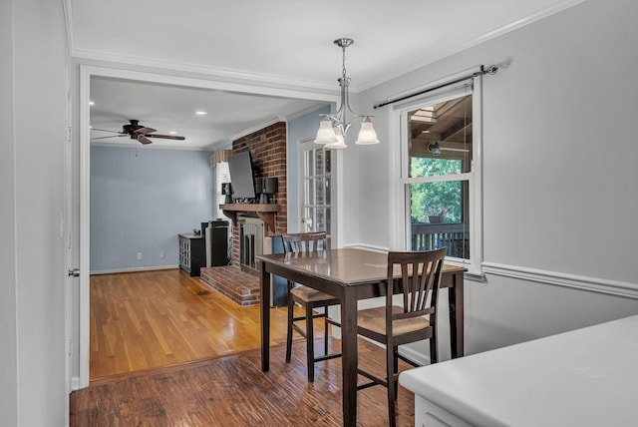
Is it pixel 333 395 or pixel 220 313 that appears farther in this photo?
pixel 220 313

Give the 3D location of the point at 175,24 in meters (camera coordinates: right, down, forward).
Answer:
(-0.85, -1.12, 2.60)

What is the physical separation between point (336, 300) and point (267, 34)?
74.4 inches

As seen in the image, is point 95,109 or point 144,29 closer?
point 144,29

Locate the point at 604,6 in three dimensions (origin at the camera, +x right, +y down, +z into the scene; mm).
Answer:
(1406, -1018, 2154)

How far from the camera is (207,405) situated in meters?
2.71

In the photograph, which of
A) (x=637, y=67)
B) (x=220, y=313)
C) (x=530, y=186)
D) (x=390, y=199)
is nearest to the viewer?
(x=637, y=67)

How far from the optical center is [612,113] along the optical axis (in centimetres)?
212

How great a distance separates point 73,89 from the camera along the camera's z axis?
2955 millimetres

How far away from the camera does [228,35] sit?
9.11ft

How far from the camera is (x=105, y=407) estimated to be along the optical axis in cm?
269

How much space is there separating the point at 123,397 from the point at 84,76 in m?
2.17

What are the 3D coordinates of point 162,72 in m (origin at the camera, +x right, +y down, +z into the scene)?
(-1.17, -1.06, 3.28)

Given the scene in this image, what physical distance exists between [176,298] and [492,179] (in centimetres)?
445

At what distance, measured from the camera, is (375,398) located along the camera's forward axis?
110 inches

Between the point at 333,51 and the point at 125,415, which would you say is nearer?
the point at 125,415

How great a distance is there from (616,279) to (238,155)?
5.20 metres

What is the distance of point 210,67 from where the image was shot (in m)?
3.40

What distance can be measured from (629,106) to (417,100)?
1.56m

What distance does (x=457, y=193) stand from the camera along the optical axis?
10.3ft

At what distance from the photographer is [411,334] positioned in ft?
7.84

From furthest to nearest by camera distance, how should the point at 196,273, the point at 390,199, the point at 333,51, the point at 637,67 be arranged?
the point at 196,273
the point at 390,199
the point at 333,51
the point at 637,67

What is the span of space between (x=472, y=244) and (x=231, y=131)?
4634mm
